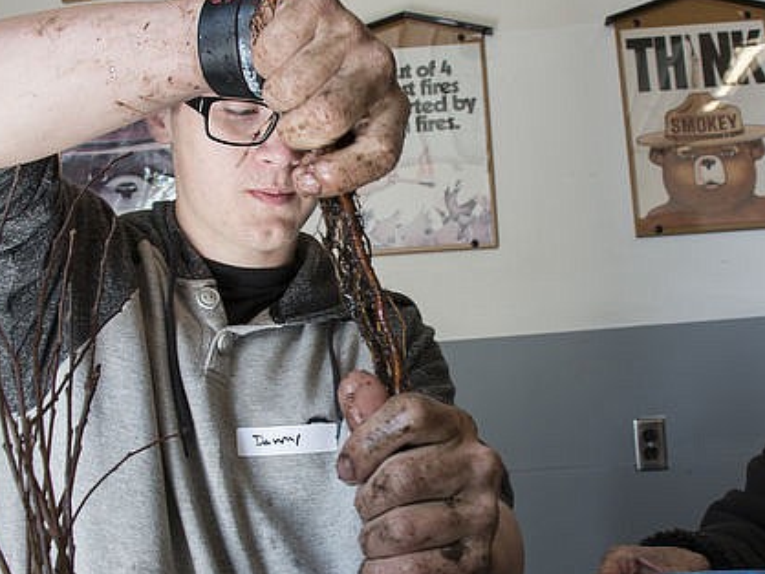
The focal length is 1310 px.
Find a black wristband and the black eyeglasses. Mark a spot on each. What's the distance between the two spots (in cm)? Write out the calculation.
Black wristband: at (227, 44), depth ≈ 90.0 cm
Black eyeglasses: at (235, 119), depth ≈ 116.6 cm
Gap across the image ≈ 2.4 cm
Depth gap = 116.6 − 90.0 = 26.6 cm
Total distance = √(gap across the image² + depth gap²) = √(2.4² + 26.6²) = 26.7 cm
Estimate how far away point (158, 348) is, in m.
1.185
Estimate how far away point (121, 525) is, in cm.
109.6
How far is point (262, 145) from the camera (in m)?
1.162
